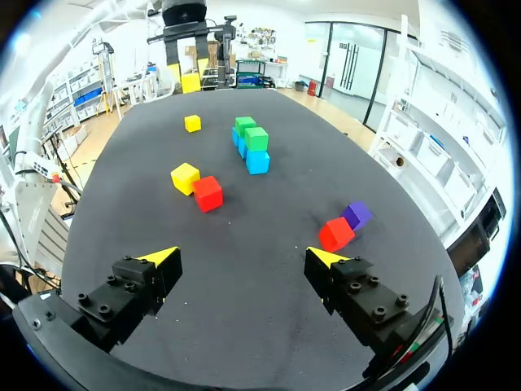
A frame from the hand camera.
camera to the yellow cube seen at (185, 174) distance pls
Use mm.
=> 222 millimetres
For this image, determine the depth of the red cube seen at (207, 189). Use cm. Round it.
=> 21 centimetres
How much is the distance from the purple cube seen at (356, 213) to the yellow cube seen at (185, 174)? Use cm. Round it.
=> 24 centimetres
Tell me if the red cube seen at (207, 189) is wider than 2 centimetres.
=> Yes
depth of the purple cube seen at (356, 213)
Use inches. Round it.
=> 8 inches
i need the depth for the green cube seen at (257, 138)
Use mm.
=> 250 millimetres
